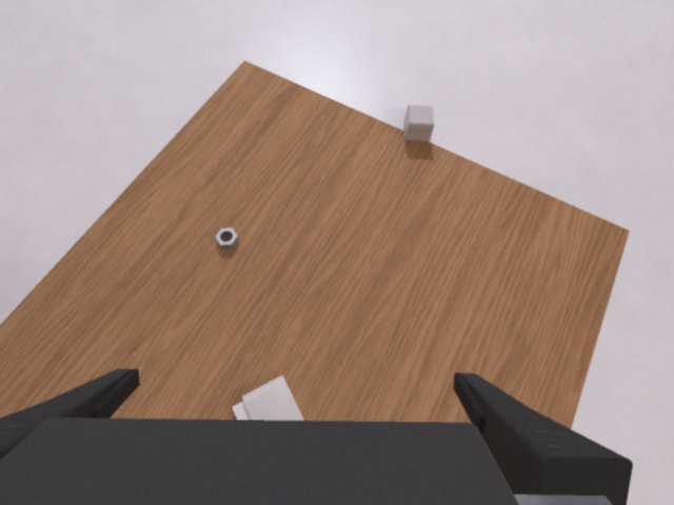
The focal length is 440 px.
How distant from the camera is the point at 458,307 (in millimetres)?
287

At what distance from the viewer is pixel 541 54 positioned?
39.2cm

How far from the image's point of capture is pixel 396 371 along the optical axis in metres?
0.268

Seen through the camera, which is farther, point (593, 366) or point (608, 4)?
point (608, 4)

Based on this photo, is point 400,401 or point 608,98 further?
point 608,98

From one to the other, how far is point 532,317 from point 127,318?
26.1cm

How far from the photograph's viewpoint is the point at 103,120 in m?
0.345

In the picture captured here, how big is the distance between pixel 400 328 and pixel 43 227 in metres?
0.255

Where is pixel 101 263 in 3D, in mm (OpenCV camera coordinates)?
(-158, 7, 292)

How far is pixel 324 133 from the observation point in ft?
1.133

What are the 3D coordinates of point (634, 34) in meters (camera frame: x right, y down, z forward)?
(0.278, -0.204, 0.407)

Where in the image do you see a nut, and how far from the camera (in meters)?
(226, 233), 0.301 meters

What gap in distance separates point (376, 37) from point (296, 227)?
8.18 inches

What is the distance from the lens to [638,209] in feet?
1.063

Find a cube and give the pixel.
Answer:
(418, 122)

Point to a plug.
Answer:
(269,403)

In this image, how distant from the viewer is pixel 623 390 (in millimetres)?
267

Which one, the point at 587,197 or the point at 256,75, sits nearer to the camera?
the point at 587,197

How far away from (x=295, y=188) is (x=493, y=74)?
0.207 m

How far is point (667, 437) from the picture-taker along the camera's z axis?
0.257 metres
